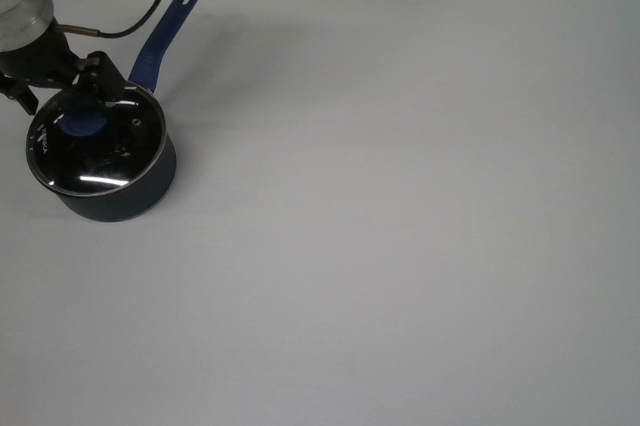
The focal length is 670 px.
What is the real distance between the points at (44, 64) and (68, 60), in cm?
3.0
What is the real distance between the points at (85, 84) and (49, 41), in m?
0.09
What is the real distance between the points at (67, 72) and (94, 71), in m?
0.03
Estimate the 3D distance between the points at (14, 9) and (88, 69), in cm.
12.5
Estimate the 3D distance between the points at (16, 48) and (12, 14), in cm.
5.6
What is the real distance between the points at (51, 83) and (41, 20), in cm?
10.2
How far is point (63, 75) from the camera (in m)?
0.72
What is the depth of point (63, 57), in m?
0.70
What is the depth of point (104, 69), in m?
0.72
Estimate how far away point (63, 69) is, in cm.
71.2
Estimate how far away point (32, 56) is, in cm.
66.0
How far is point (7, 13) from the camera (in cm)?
59.7
